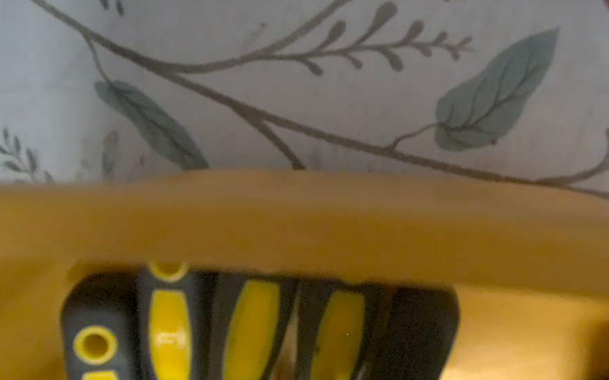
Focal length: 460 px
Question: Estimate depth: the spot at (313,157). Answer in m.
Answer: 0.104 m

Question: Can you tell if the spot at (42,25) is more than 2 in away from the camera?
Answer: yes

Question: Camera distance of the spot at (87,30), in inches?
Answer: 4.4 in

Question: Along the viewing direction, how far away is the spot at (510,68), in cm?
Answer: 8.9 cm

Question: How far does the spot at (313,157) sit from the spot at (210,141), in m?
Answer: 0.024 m

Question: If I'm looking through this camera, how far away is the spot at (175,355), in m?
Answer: 0.101 m

